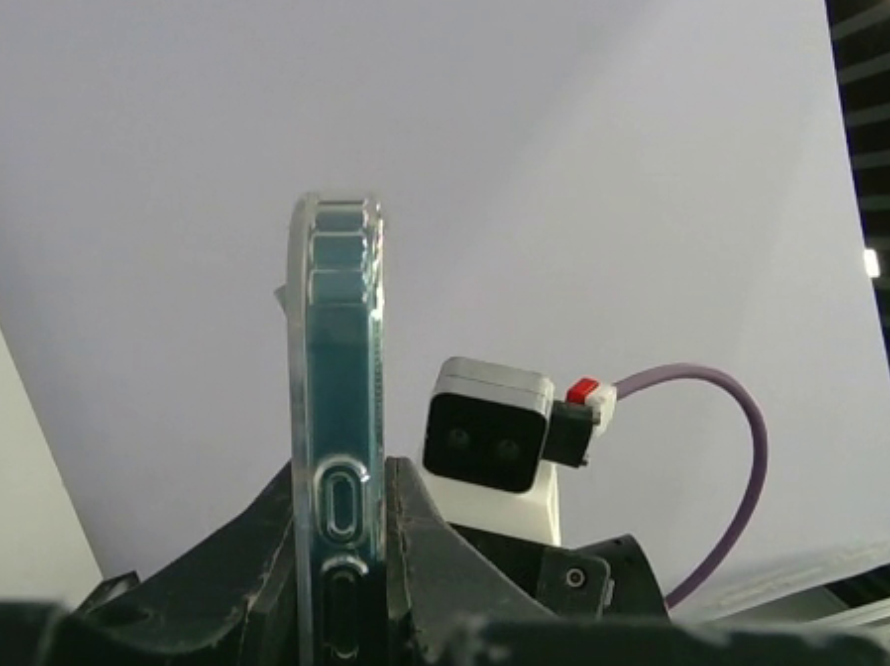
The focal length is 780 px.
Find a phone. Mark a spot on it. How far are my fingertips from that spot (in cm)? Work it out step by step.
Where the fingertips would meet: pixel (356, 469), depth ≈ 14.9 cm
Phone: pixel (335, 230), depth ≈ 9.1 cm
Ahead = object depth − fingertip depth = 9.1 − 14.9 = -5.8 cm
Right of the fingertips ≈ 0.0 cm
Down from the fingertips ≈ -3.4 cm
Distance = √(ahead² + right² + down²) = √((-5.8)² + 0.0² + (-3.4)²) = 6.7 cm
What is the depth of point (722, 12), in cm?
80.4
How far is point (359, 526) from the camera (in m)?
0.090
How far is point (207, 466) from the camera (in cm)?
87.0
